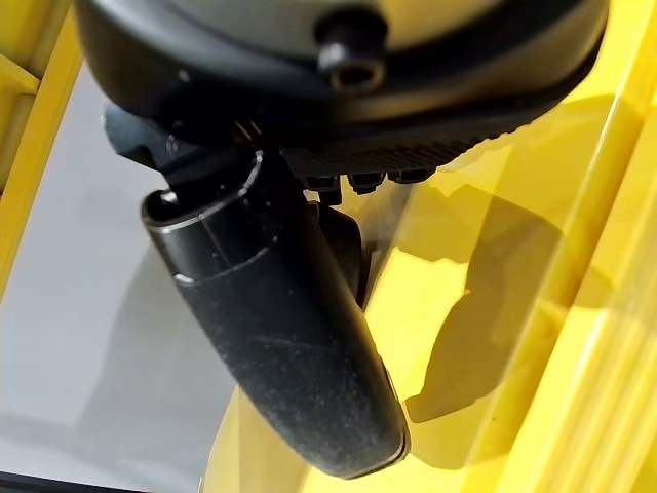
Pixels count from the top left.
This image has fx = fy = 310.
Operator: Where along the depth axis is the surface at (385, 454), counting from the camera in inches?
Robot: 3.3 inches
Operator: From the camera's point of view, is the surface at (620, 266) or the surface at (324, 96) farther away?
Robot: the surface at (620, 266)
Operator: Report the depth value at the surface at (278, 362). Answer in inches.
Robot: 2.7 inches
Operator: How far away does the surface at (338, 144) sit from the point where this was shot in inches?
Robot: 2.5 inches
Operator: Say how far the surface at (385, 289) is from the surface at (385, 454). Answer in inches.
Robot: 4.0 inches
